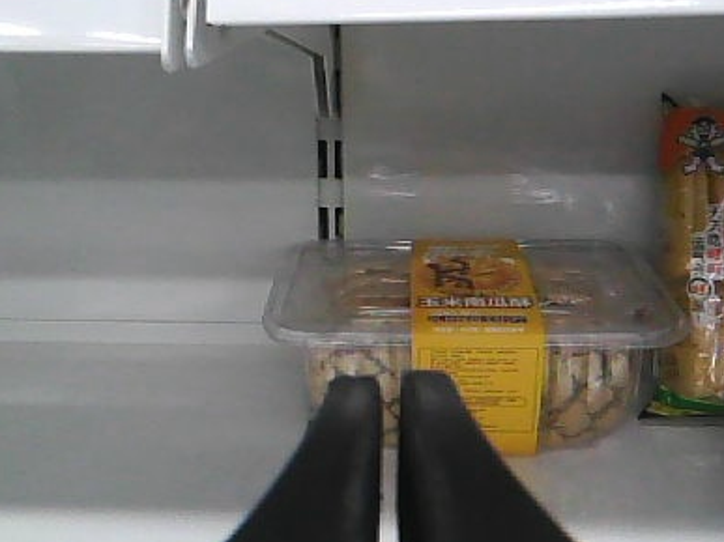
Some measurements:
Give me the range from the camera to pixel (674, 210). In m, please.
It's roughly 0.59 m from the lens.
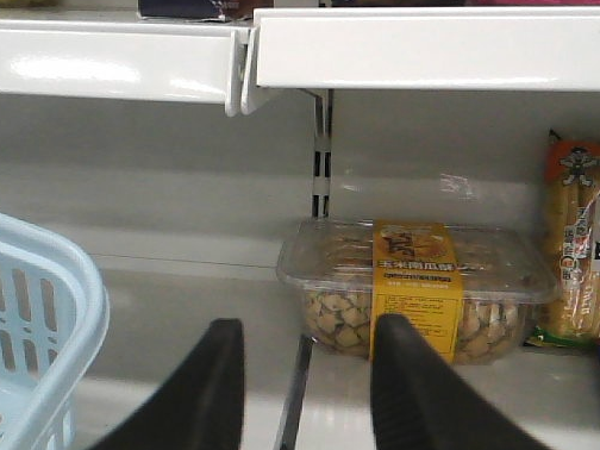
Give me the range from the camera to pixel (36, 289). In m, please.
It's roughly 0.33 m from the lens.
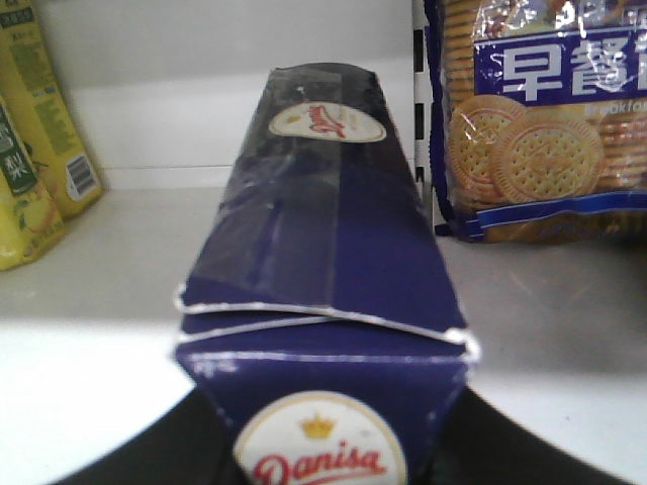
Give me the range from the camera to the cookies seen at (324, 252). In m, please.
It's roughly 0.07 m from the lens.
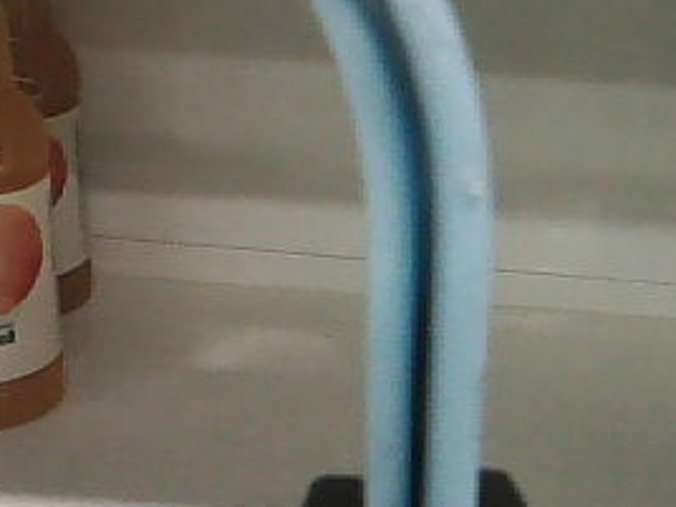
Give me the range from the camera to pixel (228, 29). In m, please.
It's roughly 0.59 m from the lens.
